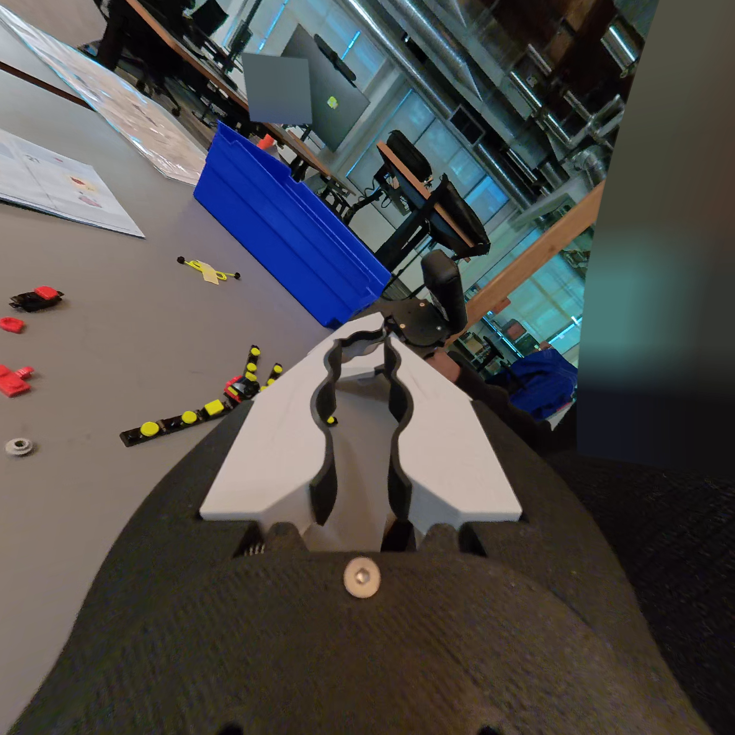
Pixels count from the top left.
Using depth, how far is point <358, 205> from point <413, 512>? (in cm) It comes to 381.0 cm.
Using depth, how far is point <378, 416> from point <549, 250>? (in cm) It comes to 277.9 cm.
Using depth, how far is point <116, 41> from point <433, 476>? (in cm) It comes to 272.7 cm.
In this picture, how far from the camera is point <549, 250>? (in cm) Approximately 251.8 cm.
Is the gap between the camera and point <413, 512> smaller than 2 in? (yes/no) no
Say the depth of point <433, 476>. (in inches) 2.8 in.
